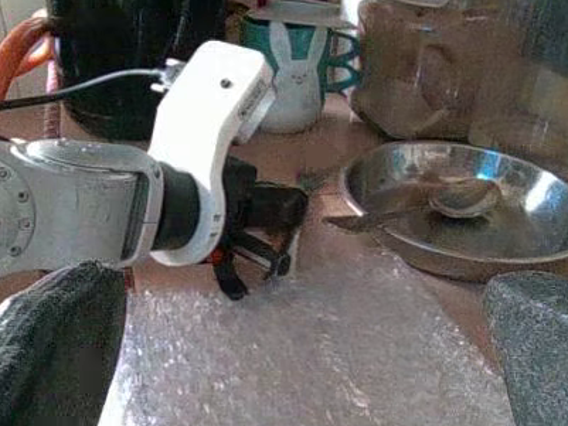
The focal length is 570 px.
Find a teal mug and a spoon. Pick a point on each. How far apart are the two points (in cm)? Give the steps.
Teal mug: pixel (296, 51), depth ≈ 48.2 cm
Spoon: pixel (463, 200), depth ≈ 40.3 cm
Offset across the image ≈ 17.6 cm
Depth offset = 48.2 − 40.3 = 7.9 cm
Distance = √(offset across the image² + depth offset²) = √(17.6² + 7.9²) = 19.3 cm
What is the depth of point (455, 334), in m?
0.28
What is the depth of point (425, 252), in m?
0.33
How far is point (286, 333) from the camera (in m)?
0.28
